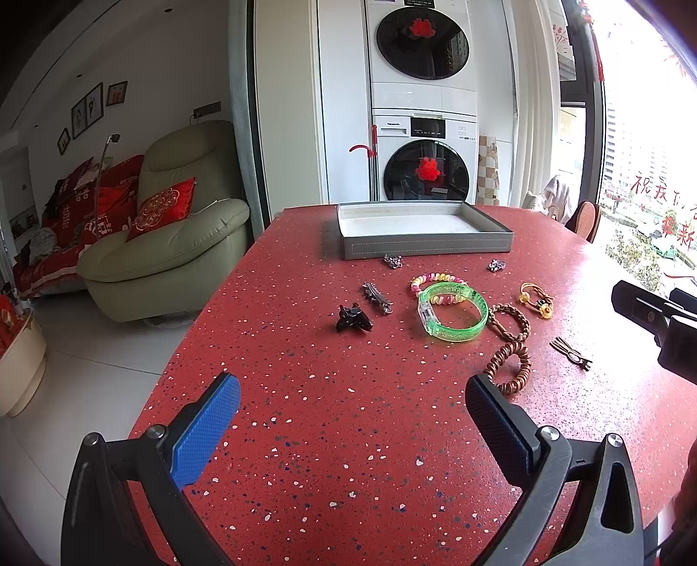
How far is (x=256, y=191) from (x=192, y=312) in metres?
0.668

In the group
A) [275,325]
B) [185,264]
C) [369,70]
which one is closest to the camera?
[275,325]

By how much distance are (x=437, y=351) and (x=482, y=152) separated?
1572mm

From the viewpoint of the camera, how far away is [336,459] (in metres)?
0.157

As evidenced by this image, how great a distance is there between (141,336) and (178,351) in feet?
4.202

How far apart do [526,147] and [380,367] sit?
59.63 inches

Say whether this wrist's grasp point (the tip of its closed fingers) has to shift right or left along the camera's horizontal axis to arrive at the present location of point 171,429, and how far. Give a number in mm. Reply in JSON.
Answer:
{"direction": "left", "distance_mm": 58}

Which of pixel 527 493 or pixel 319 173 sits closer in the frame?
pixel 527 493

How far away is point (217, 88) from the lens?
140.3 centimetres

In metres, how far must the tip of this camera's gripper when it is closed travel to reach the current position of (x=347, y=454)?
0.077

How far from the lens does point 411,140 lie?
48.92 inches

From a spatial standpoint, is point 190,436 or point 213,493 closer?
point 190,436

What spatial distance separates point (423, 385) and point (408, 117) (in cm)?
142.9

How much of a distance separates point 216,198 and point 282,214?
0.923m

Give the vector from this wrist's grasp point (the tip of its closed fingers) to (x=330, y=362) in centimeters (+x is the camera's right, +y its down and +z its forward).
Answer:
(-1.9, 2.2, 10.4)

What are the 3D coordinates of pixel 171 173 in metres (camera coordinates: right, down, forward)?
(-1.128, -0.784, 1.277)

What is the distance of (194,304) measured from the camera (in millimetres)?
1057

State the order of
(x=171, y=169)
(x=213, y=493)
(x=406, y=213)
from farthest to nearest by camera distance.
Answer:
(x=171, y=169) → (x=406, y=213) → (x=213, y=493)

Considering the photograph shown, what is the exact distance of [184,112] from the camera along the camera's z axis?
1.476m

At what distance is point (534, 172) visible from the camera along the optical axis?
3.516 feet

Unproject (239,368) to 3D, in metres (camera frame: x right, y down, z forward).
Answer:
(-0.106, 0.067, 0.232)

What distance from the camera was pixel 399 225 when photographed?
1.688 ft

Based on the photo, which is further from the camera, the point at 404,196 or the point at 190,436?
the point at 404,196

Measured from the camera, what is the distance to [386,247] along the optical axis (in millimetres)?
391

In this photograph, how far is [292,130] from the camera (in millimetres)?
996

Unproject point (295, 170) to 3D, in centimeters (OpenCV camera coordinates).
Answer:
(-25.2, -57.3, 110.0)

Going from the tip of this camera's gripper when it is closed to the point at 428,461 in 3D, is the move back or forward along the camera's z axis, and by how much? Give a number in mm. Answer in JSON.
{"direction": "forward", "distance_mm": 19}
